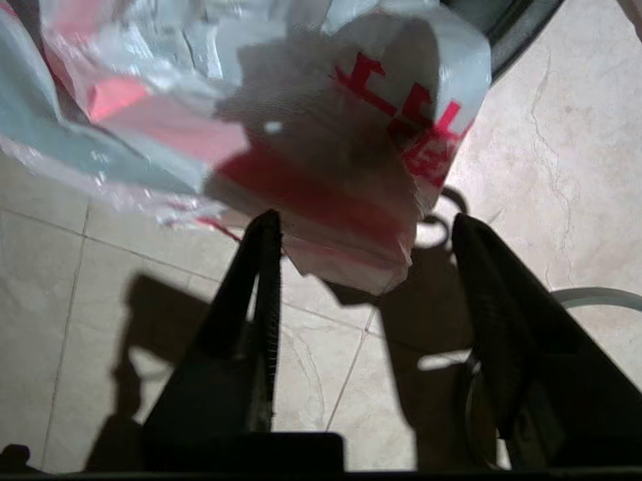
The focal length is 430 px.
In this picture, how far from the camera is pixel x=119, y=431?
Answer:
19.9 inches
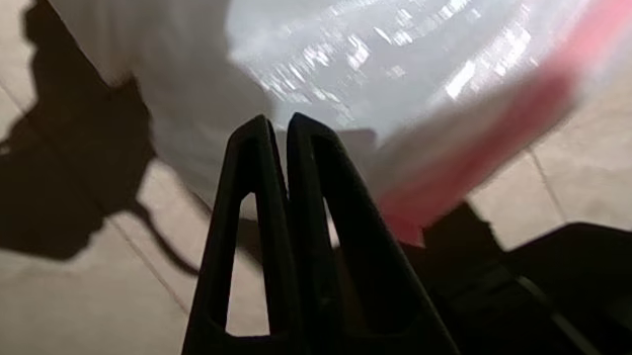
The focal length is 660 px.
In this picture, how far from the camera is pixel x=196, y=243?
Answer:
20.6 inches
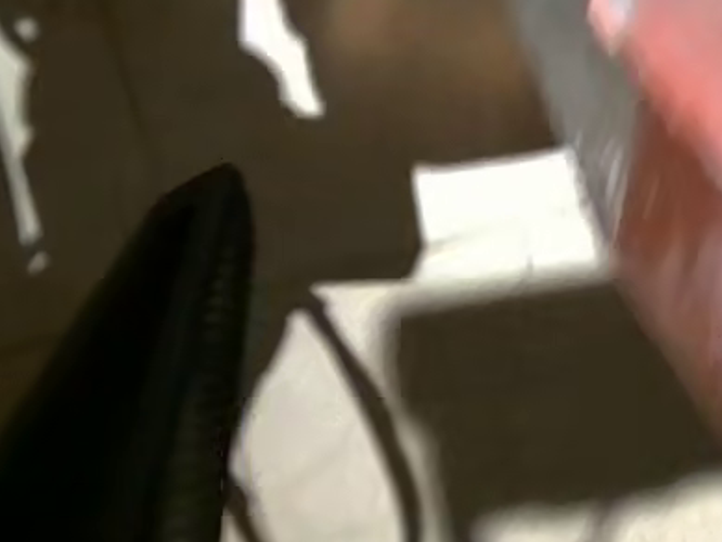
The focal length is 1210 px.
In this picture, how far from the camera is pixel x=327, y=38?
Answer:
15.8 inches
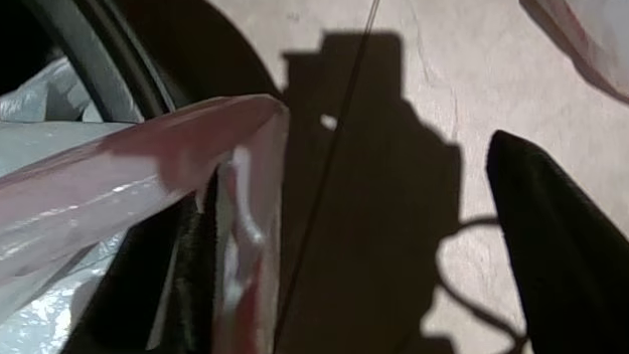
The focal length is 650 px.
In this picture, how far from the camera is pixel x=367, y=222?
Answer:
15.6 inches
